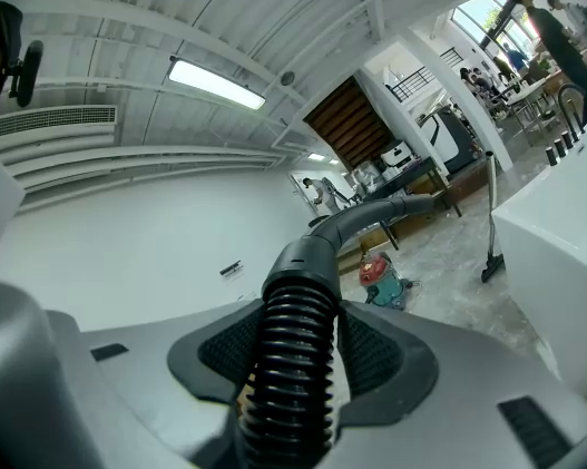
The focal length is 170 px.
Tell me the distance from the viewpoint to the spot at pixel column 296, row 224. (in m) 3.47
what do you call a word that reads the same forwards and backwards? it's called a palindrome, like 'level'.
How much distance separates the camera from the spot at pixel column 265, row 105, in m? 2.17
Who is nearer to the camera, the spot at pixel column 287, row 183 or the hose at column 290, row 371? hose at column 290, row 371
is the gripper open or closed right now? it's closed around the thing it's holding.
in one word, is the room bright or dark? bright
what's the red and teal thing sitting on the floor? a vacuum cleaner
